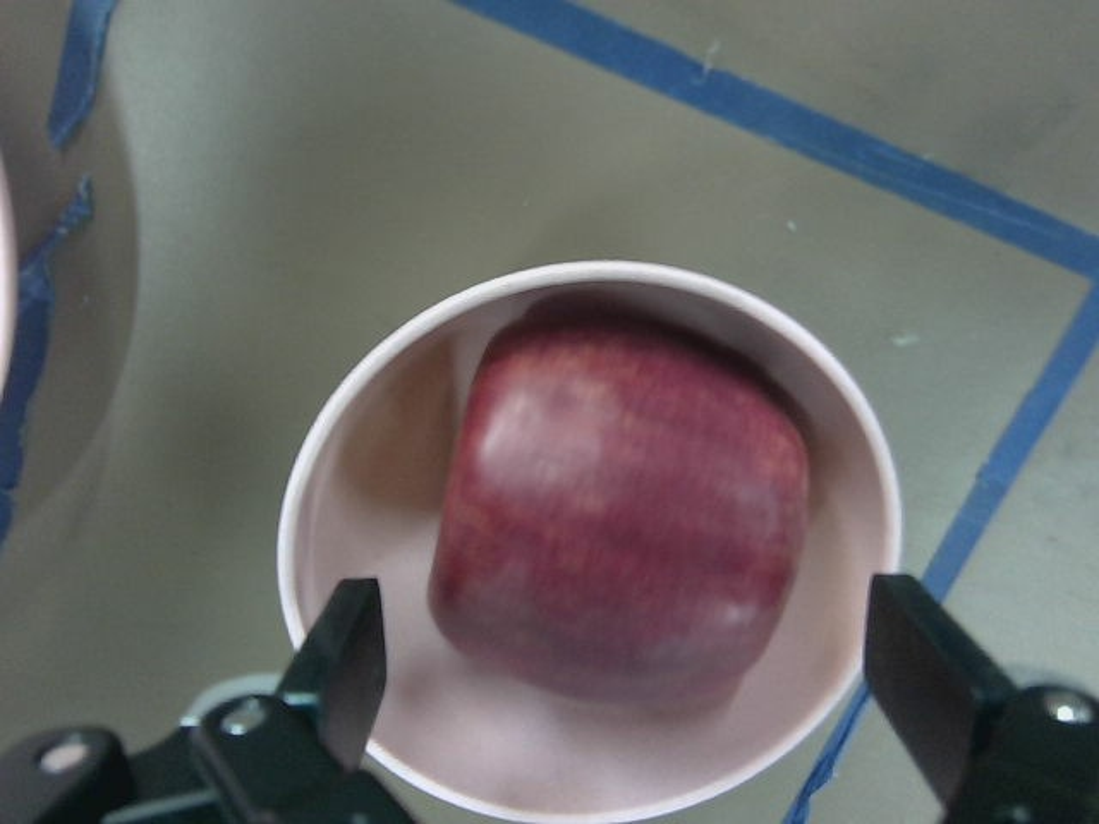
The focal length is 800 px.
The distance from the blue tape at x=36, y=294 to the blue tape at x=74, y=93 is 1.8 inches.
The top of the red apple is 2.7 inches above the table.
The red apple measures 2.6 inches across.
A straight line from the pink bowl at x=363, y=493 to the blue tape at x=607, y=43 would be 4.4 inches long.
